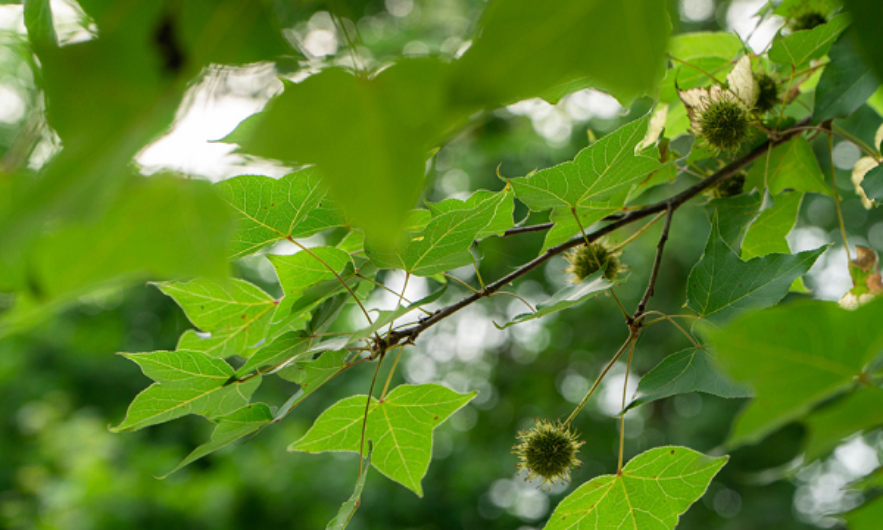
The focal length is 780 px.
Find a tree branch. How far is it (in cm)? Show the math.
Position in the image: (598, 234)
Edge pixels: (383, 346), (804, 122)
Span in pixels = sqrt((804 - 383)^2 + (346 - 122)^2) = 477 px
Physical span: about 20.6 cm
Depth = focal length * physical span / span in pixels = 780 * 20.6 / 477 = 33.7 cm
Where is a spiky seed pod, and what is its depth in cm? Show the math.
Position in the image: (548, 452)
Edge pixels: (530, 429), (568, 480)
Span in pixels = sqrt((568 - 530)^2 + (480 - 429)^2) = 64 px
Physical span: about 3.1 cm
Depth = focal length * physical span / span in pixels = 780 * 3.1 / 64 = 37.8 cm
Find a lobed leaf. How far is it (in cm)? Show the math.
Position in the image: (389, 429)
Edge pixels: (289, 446), (474, 396)
Span in pixels = sqrt((474 - 289)^2 + (446 - 396)^2) = 192 px
Physical span: about 8.5 cm
Depth = focal length * physical span / span in pixels = 780 * 8.5 / 192 = 34.5 cm
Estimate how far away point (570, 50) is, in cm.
14.0
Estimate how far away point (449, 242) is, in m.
0.285
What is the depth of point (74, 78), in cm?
14.3
